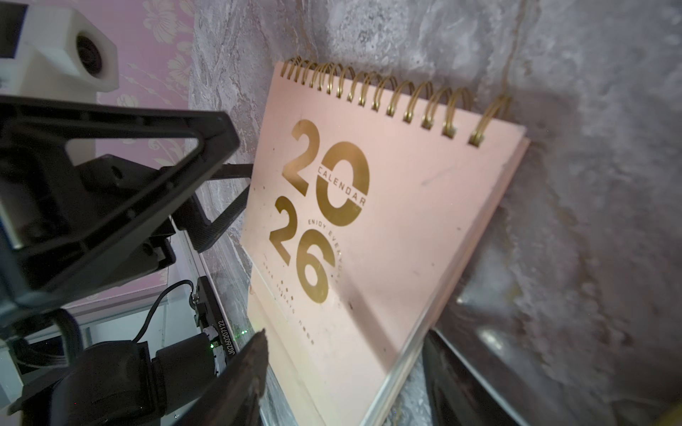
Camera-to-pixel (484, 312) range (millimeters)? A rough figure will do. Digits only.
91
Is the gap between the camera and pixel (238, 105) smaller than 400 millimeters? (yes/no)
Yes
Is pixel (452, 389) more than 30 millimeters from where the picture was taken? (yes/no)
Yes
